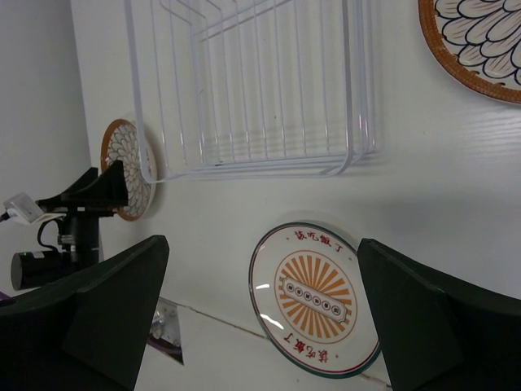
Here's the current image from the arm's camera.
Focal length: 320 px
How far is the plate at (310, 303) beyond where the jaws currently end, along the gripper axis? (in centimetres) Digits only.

9.0

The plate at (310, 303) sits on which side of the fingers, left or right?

right

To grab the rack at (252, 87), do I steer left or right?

left

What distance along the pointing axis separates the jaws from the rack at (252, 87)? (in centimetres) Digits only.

32.3

